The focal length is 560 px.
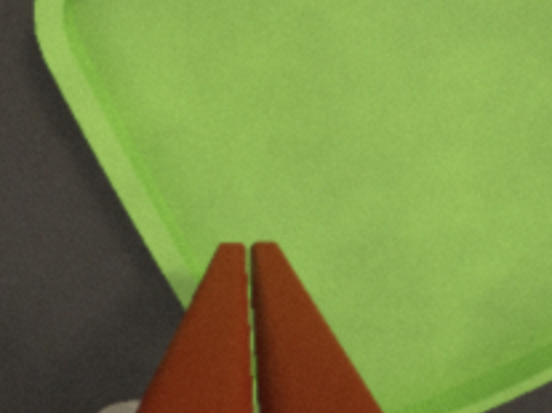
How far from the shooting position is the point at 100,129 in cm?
14.9

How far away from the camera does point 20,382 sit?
0.690ft

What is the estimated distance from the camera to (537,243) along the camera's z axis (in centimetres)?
19.7

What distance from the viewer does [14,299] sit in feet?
0.628

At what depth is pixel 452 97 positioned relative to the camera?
0.168m

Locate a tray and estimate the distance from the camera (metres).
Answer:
[401, 83], 0.165 metres

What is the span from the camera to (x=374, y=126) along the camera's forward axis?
17.0cm

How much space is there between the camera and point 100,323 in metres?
0.199

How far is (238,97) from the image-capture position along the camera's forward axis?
16.2 centimetres
